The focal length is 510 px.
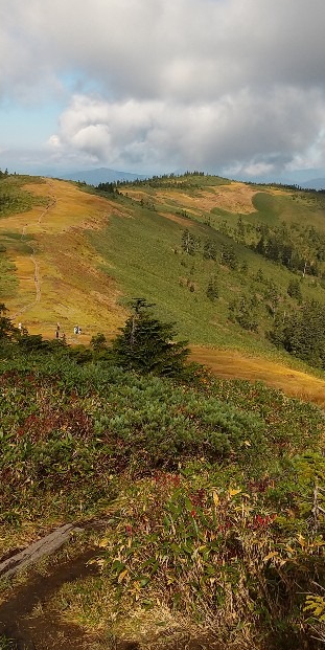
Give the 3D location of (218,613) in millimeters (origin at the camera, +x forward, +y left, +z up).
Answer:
(7085, -720, -3700)

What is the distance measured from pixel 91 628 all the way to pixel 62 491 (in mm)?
3426

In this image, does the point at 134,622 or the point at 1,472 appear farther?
the point at 1,472

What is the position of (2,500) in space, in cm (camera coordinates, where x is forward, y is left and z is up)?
(979, 297, -322)

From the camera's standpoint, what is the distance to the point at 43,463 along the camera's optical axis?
10.4 m

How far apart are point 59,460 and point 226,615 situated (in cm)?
475

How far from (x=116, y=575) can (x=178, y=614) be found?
1.18m

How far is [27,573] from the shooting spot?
27.2 feet

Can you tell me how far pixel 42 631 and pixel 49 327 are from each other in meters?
38.4

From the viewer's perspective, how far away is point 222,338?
3082 inches

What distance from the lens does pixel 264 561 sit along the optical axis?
7.22 metres

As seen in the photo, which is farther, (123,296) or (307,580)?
(123,296)

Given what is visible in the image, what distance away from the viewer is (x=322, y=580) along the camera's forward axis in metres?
6.86

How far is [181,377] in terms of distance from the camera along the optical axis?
23.0m

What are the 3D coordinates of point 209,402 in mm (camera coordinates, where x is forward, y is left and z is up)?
(14021, -1250, -2050)

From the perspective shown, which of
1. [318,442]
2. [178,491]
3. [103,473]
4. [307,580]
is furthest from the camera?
[318,442]

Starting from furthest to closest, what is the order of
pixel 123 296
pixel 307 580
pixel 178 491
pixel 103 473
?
pixel 123 296 > pixel 103 473 > pixel 178 491 > pixel 307 580

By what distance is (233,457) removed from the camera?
1264 centimetres

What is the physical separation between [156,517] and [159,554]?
2.55 feet

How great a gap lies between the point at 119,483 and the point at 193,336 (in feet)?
192

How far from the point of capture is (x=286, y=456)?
14235 millimetres

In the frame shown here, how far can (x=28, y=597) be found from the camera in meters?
7.78
